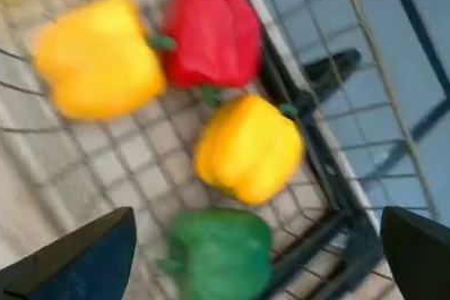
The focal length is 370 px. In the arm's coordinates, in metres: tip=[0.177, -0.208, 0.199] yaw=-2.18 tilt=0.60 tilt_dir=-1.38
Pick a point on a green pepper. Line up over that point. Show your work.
Green pepper: pixel (221, 256)
Spot straight below the gripper: (129, 197)
Gap right in the picture ≈ 0.051 m
Gap up in the picture ≈ -0.039 m
Picture right, in the arm's axes = (cos(yaw), sin(yaw)) = (cos(-2.18), sin(-2.18)) = (-0.572, -0.820)
Picture up, in the arm's axes = (-sin(yaw), cos(yaw)) = (0.820, -0.572)
Move = gap right × picture right + gap up × picture up = 0.051 × (-0.572, -0.820) + (-0.039) × (0.820, -0.572) = (-0.061, -0.020) m
New position = tip + move = (0.177, -0.208) + (-0.061, -0.020) = (0.116, -0.228) m
Length of the move = √((-0.061)² + (-0.020)²) = 0.064 m
Lined up before the move (within 0.02 m)? 0.064 ≥ 0.02, so no
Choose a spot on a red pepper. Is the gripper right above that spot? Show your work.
Red pepper: pixel (215, 33)
Spot straight below the gripper: (129, 197)
Gap right in the picture ≈ 0.043 m
Gap up in the picture ≈ 0.117 m
Picture right, in the arm's axes = (cos(yaw), sin(yaw)) = (cos(-2.18), sin(-2.18)) = (-0.572, -0.820)
Picture up, in the arm's axes = (-sin(yaw), cos(yaw)) = (0.820, -0.572)
Move = gap right × picture right + gap up × picture up = 0.043 × (-0.572, -0.820) + 0.117 × (0.820, -0.572) = (0.071, -0.102) m
New position = tip + move = (0.177, -0.208) + (0.071, -0.102) = (0.248, -0.310) m
Length of the move = √(0.071² + (-0.102)²) = 0.124 m
Lined up (within 0.02 m)? 0.124 ≥ 0.02, so no
